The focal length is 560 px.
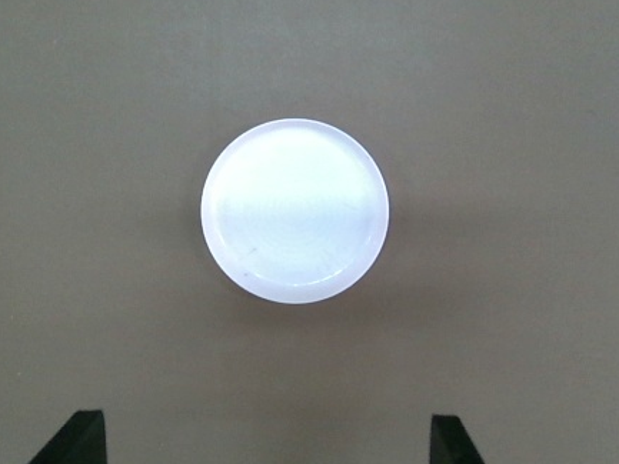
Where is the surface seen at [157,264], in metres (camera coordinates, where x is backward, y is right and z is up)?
(-0.569, -0.156, -0.034)

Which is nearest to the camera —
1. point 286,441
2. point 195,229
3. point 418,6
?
point 418,6

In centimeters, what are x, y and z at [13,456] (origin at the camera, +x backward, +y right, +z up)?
(-61.0, -32.8, -24.9)

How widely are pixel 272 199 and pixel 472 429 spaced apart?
335 millimetres

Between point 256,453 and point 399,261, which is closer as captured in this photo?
point 399,261

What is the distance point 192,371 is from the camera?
592 mm

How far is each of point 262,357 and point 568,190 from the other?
36.0cm

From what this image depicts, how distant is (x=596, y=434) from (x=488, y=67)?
1.371 ft

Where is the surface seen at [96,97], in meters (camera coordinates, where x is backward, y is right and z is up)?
(-0.535, -0.207, 0.131)

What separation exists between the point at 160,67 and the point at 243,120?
94mm

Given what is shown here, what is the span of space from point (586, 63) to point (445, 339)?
0.310 meters

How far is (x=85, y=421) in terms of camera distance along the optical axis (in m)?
0.145

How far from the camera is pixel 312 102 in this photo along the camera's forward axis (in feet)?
1.765

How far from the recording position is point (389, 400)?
1.969ft

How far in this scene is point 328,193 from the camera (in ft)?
1.794

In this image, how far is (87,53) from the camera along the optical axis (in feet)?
1.730

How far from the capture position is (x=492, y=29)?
1.724 feet

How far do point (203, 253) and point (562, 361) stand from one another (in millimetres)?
399

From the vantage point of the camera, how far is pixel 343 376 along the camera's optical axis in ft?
1.950

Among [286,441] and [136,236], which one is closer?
[136,236]

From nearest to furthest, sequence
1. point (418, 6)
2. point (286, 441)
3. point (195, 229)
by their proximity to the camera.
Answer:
point (418, 6), point (195, 229), point (286, 441)

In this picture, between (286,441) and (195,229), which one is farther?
(286,441)

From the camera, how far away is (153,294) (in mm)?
575
